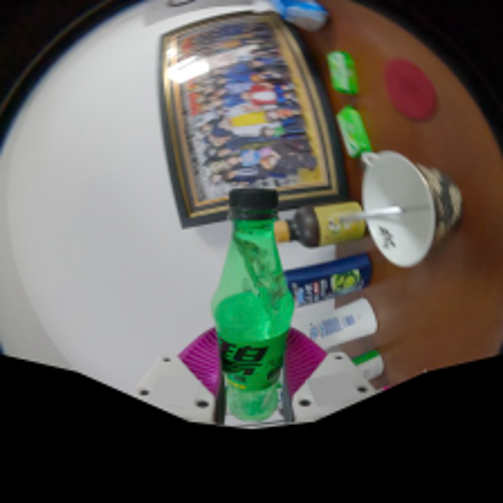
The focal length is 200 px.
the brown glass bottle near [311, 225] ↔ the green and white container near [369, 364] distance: 11.6 inches
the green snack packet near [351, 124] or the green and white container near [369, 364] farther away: the green and white container
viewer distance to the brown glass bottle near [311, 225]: 11.9 inches
